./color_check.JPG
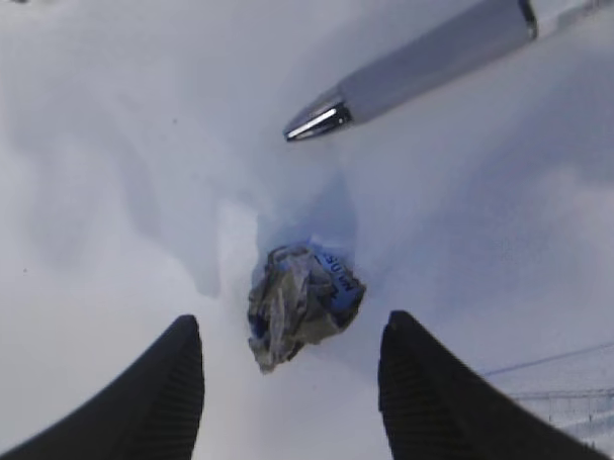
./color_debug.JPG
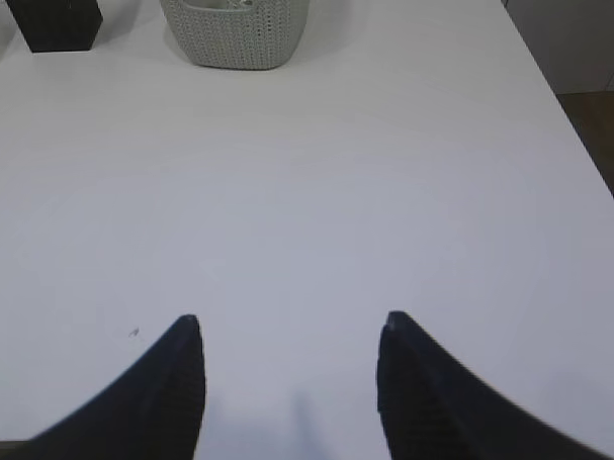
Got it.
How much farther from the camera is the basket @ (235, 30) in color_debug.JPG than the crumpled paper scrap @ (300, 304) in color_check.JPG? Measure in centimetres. 37.8 cm
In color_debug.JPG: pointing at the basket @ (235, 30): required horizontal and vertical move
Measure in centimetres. left by 4.4 cm, up by 4.2 cm
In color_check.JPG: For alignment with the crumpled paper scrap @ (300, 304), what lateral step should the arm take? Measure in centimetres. right by 0.4 cm
